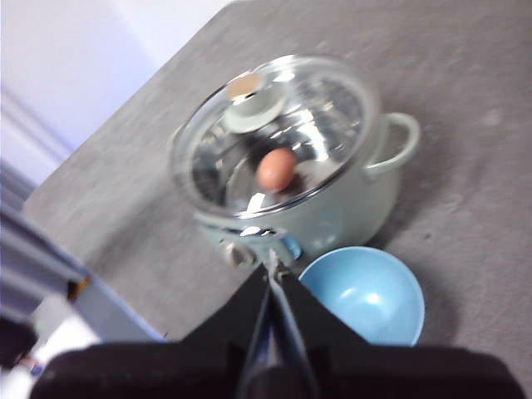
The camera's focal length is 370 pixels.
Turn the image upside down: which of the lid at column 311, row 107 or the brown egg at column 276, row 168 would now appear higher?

The brown egg

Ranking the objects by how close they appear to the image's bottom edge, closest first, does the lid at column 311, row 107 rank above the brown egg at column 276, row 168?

No

